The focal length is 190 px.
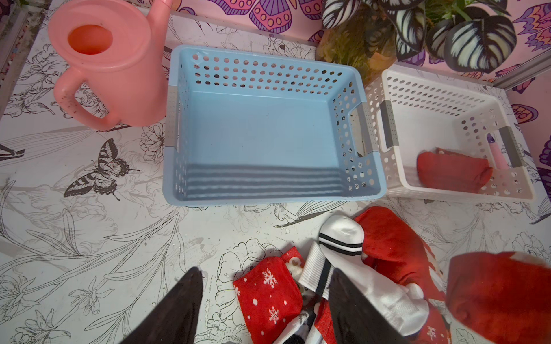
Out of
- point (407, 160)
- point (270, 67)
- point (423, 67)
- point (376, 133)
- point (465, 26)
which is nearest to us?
point (465, 26)

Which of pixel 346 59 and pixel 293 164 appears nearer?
pixel 293 164

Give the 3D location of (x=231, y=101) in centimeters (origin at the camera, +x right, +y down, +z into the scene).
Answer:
(-8.0, -12.0, 34.8)

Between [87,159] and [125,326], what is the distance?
0.215m

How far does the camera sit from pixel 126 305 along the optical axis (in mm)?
237

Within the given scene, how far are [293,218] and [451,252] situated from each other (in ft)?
1.073

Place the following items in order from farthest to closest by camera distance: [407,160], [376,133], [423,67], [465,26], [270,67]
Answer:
[423,67], [407,160], [376,133], [270,67], [465,26]

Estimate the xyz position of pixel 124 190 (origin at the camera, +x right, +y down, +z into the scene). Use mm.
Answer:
(-215, 25, 268)

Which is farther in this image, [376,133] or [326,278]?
[376,133]

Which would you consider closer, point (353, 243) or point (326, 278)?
point (326, 278)

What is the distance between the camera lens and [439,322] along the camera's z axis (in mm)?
320

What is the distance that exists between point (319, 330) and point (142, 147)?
1.102ft

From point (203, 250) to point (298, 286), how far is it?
0.480 ft

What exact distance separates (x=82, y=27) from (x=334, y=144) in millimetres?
382

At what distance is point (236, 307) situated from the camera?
0.883 feet

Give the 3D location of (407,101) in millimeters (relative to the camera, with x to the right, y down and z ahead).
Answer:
(282, -142, 429)

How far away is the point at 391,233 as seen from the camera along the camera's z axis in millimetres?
328

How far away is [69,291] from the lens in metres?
0.225

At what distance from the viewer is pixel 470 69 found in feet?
0.800

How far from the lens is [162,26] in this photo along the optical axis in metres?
0.261

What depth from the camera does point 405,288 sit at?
301 mm

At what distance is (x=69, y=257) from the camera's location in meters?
0.232

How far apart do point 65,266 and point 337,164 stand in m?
0.421
